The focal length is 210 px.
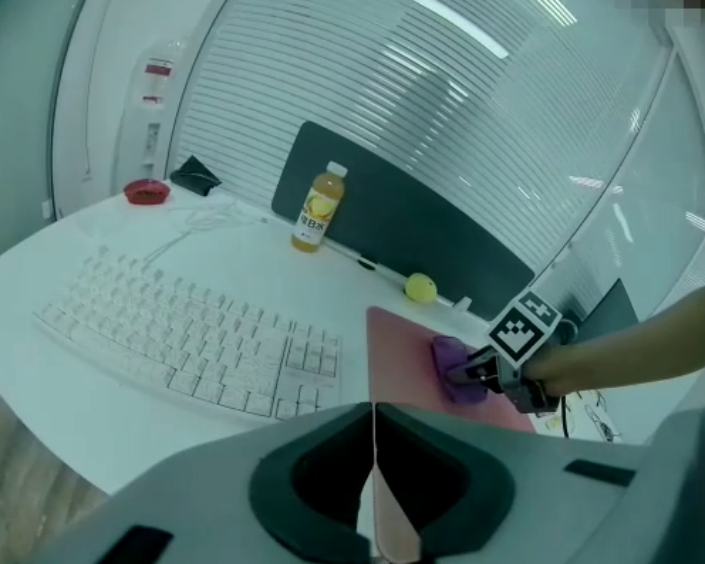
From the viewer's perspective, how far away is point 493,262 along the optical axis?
21.65 inches

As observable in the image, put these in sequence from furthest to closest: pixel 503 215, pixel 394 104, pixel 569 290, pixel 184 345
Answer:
pixel 569 290
pixel 503 215
pixel 394 104
pixel 184 345

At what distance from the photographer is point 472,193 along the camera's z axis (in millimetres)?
501

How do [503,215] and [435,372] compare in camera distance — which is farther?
[503,215]

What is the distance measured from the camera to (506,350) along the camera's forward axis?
22.1cm

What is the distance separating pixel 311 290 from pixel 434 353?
0.264 meters

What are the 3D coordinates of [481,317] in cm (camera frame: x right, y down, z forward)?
(44.8, 12.0, 66.2)

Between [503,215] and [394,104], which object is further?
[503,215]

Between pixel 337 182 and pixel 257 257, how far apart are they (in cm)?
21.0

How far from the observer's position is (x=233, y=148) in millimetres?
474

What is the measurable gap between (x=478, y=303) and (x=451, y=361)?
0.384 metres

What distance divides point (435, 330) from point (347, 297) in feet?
0.760

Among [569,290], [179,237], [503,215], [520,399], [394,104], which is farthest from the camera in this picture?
[569,290]

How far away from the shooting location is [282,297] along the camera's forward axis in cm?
33.5

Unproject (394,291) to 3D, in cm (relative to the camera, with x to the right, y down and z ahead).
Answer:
(10.6, 2.5, 53.6)

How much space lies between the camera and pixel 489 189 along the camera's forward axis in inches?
19.23

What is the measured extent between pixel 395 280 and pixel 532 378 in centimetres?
42.1

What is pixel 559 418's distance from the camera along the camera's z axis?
1.290ft

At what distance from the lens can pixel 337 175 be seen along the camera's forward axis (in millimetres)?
404

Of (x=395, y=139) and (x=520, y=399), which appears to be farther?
(x=395, y=139)

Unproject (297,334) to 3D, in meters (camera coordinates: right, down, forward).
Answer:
(-0.066, 0.062, 0.247)

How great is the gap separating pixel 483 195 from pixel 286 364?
1.977 feet

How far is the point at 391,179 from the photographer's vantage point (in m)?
0.470
